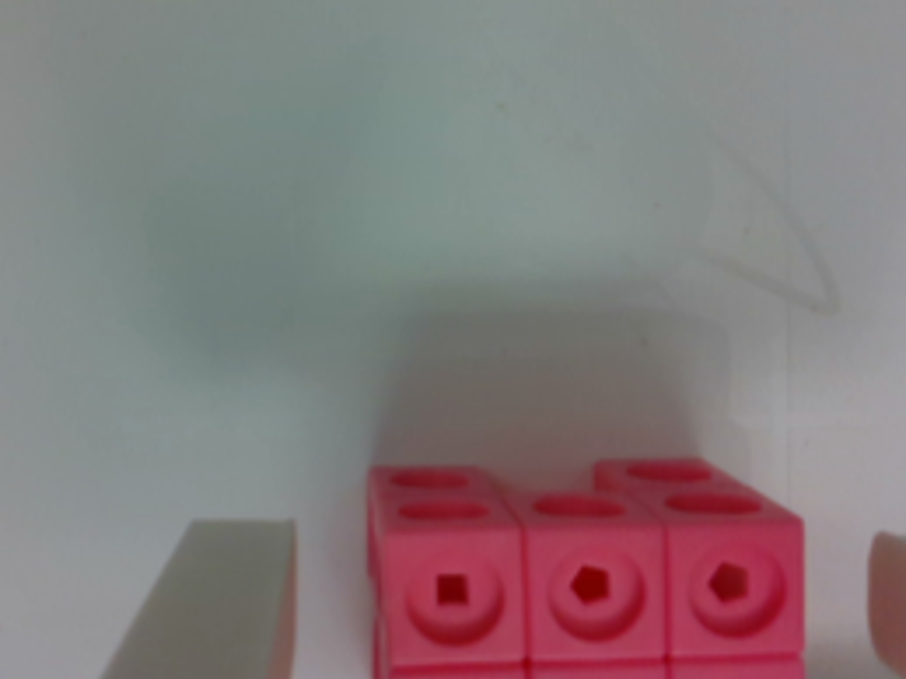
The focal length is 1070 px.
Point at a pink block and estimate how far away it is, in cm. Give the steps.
Pixel: (592, 544)
Edge pixels: (585, 495), (591, 660)
Span in the image = sqrt((591 - 585)^2 + (660 - 495)^2) = 165 px
True span ≈ 2.5 cm
Depth = focal length * true span / span in the image = 1070 * 2.5 / 165 = 16.2 cm
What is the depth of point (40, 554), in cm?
18.5
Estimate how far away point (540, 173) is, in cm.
18.5
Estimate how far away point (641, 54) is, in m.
0.184
